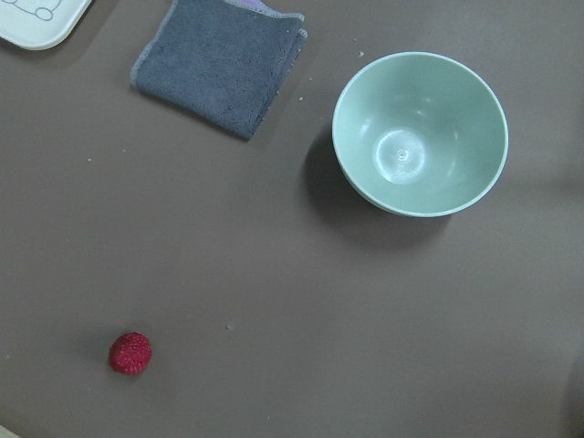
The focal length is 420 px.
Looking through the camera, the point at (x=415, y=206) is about 13 inches away.
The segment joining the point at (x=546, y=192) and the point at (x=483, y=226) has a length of 3 inches.
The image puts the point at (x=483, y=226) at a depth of 14 inches.
